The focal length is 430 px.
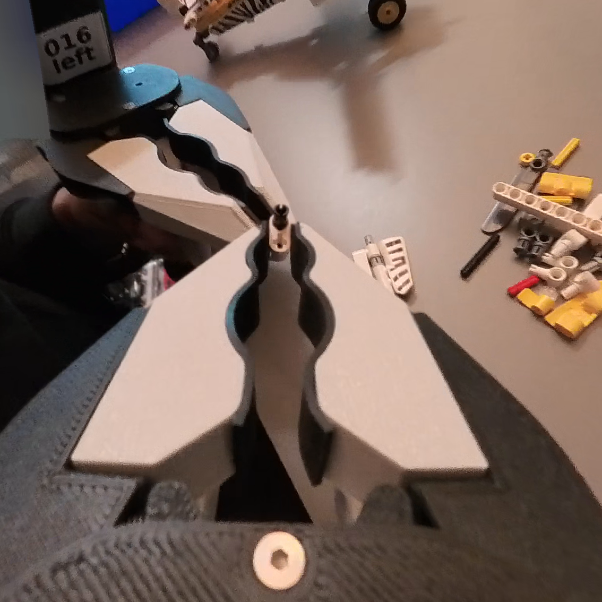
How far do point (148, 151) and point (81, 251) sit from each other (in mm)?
142

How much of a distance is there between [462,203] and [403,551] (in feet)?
0.789

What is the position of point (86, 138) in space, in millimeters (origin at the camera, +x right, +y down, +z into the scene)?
(-101, -77, 191)

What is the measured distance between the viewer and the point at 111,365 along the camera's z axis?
80 mm

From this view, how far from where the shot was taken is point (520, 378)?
0.212 m

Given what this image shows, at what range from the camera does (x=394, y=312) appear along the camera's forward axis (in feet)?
0.314

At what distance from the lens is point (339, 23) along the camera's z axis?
0.374 metres

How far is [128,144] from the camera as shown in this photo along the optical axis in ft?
0.610

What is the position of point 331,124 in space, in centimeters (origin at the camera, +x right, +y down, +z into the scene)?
(2.3, -13.8, 32.2)

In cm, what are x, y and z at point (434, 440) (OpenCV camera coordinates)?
(2.1, 2.2, 7.1)

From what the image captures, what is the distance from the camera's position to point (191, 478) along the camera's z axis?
6.9cm

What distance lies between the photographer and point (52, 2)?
17.5 centimetres

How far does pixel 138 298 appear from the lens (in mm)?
316

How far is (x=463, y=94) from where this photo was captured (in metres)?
0.297
